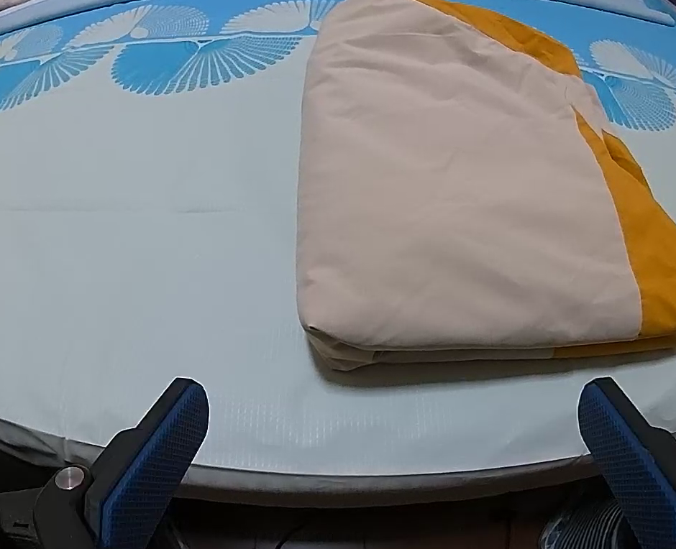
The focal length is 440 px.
further back: the surface at x=200, y=50 or the surface at x=387, y=412: surface at x=200, y=50
camera range to the surface at x=288, y=360 (inches): 11.0
additional distance the surface at x=285, y=538 beyond the surface at x=477, y=239 (inches): 11.0
camera-to-surface at x=597, y=326 distance (inches): 9.3
camera range to the surface at x=496, y=189 (inches): 10.7
